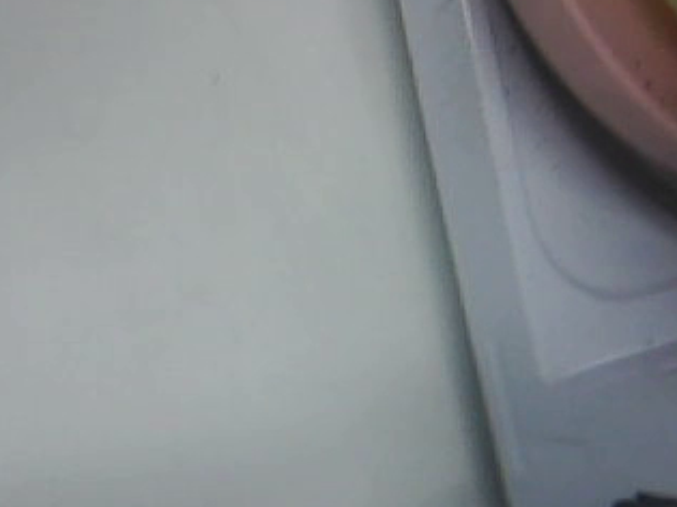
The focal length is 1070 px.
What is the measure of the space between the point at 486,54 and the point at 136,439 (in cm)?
13.7

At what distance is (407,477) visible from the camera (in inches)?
12.67

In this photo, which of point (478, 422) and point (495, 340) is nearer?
point (495, 340)

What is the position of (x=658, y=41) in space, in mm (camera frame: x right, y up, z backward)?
(81, 53, -282)

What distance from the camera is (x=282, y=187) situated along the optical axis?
1.022ft

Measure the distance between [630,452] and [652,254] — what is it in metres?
0.094

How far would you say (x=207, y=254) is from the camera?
29.9 centimetres

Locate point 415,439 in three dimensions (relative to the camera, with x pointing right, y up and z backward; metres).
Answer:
(0.023, -0.056, -0.324)

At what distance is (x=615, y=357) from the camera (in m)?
0.296

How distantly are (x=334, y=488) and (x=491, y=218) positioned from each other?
0.300ft

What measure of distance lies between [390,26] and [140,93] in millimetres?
84

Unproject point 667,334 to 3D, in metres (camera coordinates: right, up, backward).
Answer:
(0.094, -0.023, -0.313)

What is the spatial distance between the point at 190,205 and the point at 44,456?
0.079 meters

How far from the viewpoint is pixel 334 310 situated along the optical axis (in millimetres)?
316

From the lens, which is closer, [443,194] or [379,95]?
[443,194]

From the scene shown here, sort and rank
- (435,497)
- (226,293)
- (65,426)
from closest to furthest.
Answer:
(65,426)
(226,293)
(435,497)

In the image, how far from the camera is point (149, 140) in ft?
0.964

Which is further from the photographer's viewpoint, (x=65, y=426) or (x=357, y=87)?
(x=357, y=87)

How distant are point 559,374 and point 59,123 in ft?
0.476

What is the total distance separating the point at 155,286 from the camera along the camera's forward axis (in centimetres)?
29.1

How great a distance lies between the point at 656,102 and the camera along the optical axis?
27.2 cm

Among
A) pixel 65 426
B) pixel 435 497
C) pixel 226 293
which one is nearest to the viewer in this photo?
pixel 65 426

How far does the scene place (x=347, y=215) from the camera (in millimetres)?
320
